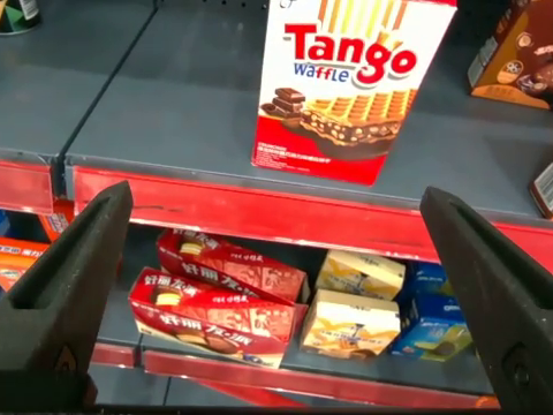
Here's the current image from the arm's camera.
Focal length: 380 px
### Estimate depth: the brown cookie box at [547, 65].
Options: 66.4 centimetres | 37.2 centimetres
37.2 centimetres

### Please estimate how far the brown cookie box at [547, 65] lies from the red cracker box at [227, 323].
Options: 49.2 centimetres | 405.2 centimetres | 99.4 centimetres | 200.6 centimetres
49.2 centimetres

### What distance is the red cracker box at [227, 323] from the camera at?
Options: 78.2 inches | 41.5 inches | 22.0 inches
22.0 inches

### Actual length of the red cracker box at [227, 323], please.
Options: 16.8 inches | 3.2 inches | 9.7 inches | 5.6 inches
9.7 inches

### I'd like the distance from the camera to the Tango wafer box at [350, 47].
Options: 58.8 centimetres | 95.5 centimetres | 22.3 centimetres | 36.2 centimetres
22.3 centimetres

